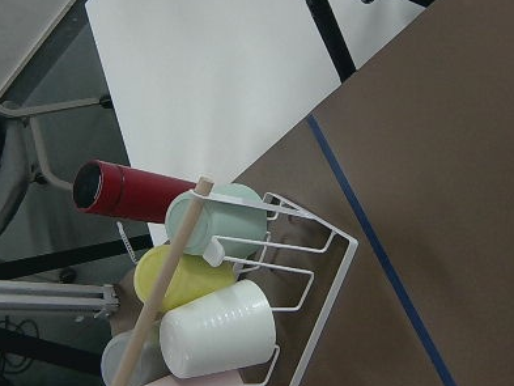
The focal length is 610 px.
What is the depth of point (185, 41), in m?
1.037
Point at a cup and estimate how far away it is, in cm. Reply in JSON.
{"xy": [222, 331], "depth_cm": 51.8}
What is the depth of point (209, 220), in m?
0.533
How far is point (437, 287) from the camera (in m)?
0.549
